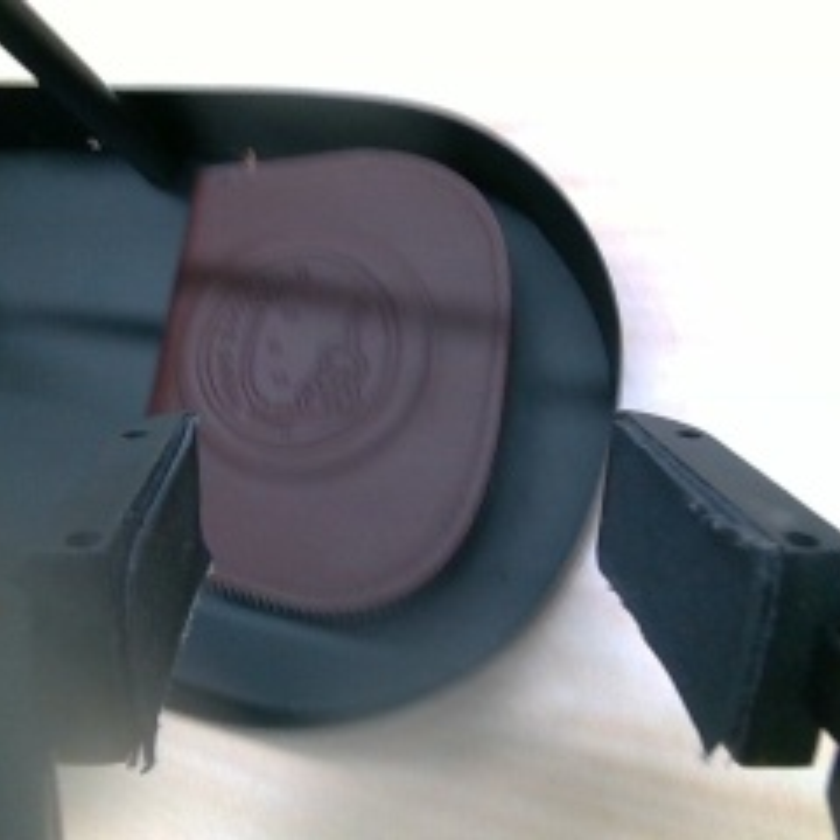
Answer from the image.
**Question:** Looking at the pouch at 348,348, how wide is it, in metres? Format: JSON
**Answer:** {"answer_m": 0.084}

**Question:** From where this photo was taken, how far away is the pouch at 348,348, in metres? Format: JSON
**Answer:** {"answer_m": 0.178}

